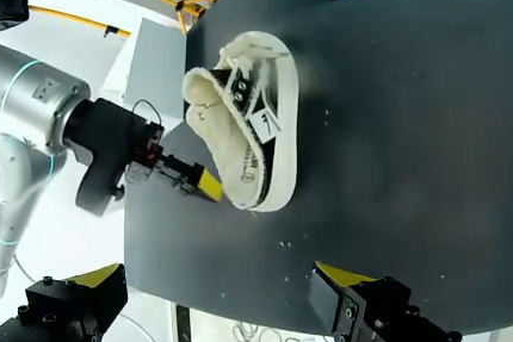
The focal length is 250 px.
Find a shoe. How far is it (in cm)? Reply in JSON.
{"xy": [243, 100], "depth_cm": 26.4}
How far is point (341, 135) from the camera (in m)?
0.247
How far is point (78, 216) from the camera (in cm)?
140.8
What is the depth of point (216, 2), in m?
0.524
